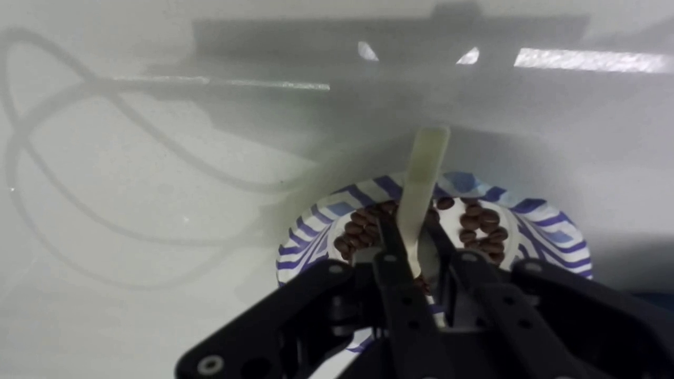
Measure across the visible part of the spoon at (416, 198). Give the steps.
True size ~ 1.2 cm
Endpoints: (401, 195), (431, 201)
Apparent size = sqrt((431 - 401)**2 + (201 - 195)**2) = 31 px
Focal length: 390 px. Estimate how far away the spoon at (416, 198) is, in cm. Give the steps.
Distance = focal length * true size / apparent size = 390 * 1.2 / 31 = 15.1 cm
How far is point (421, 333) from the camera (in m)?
0.085
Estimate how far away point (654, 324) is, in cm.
9.4
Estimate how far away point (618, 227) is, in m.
0.197
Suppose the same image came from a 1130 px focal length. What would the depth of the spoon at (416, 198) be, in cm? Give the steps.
Distance = focal length * true size / apparent size = 1130 * 1.2 / 31 = 43.7 cm
